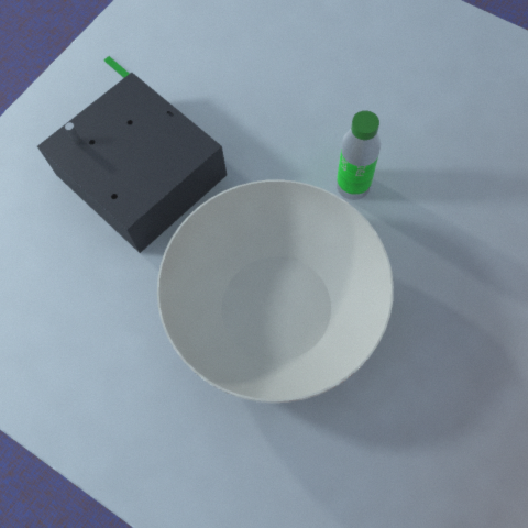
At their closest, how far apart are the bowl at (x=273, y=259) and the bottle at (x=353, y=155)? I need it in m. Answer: approximately 0.047 m
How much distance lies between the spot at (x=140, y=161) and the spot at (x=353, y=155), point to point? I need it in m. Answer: approximately 0.253 m
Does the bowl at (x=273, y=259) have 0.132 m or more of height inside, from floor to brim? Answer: no
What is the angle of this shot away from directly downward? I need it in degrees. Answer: approximately 23°
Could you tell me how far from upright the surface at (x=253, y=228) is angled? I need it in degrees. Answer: approximately 47°
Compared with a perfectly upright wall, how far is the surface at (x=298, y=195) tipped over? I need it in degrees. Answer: approximately 15°
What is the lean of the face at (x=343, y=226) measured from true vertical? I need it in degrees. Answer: approximately 27°
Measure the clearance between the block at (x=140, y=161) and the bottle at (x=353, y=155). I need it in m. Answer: approximately 0.143 m
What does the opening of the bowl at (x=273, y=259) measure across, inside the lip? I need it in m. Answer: approximately 0.248 m
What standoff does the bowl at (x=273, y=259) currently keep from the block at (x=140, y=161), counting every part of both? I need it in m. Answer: approximately 0.048 m
